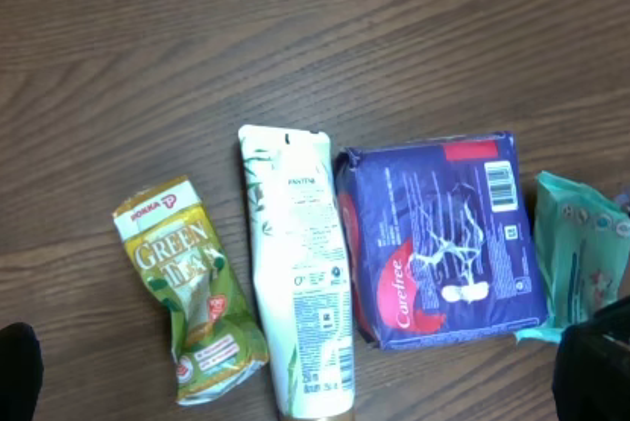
<question>From the camera's view, to reach the teal packet located at [583, 228], which way must the white tube located at [296, 228] travel horizontally?</question>
<answer>right</answer>
<question>Which direction, right or left, gets the barcode located at [503, 189] over to the white tube located at [296, 228]?</question>
<answer>left</answer>
<question>quick one: does the purple pack located at [448, 289] move right or left to get to the green packet located at [219, 350]?</question>
<answer>left</answer>
<question>Is the purple pack located at [448, 289] narrower than 270 mm or not? True or false?</question>
<answer>True</answer>
